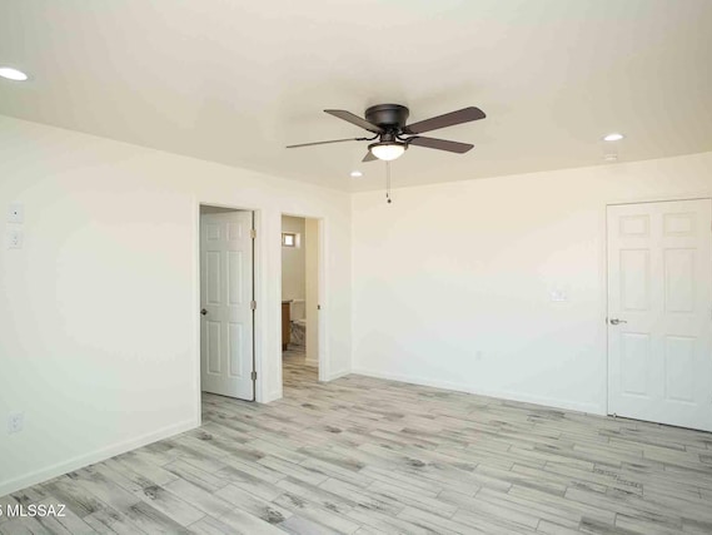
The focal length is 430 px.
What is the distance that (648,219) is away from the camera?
412 cm

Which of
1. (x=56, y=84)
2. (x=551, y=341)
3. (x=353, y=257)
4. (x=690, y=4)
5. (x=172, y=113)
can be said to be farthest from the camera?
(x=353, y=257)

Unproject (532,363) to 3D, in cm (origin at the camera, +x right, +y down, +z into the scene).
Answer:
(193, 105, 472)

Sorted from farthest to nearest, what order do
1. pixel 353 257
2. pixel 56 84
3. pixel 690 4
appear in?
1. pixel 353 257
2. pixel 56 84
3. pixel 690 4

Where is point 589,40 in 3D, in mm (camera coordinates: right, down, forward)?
(1040, -1006, 1916)

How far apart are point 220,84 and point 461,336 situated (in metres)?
3.90

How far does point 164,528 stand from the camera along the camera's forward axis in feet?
8.21

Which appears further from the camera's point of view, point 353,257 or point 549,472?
point 353,257

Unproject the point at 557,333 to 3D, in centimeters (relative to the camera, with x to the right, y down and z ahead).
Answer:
(214, 70, 458)

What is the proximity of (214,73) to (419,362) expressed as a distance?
4.22 m

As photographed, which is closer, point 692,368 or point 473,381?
point 692,368

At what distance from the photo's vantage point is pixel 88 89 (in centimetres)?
243

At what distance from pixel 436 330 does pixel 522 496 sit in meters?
2.65

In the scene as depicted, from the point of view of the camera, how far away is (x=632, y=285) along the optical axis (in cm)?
421

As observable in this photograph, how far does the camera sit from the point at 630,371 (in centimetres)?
423

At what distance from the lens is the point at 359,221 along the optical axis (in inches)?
237

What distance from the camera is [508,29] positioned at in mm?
1832

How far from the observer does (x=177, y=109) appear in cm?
276

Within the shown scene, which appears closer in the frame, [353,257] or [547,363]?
[547,363]

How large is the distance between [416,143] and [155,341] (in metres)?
2.75

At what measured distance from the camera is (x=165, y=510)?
268cm

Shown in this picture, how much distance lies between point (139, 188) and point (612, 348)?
466 cm

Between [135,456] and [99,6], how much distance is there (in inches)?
124
